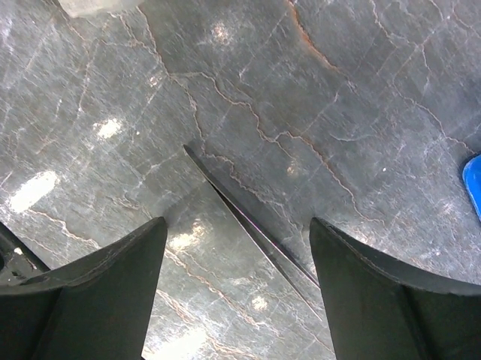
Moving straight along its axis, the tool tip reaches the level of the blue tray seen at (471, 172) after 0.3 inches.
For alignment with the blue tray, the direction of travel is right.
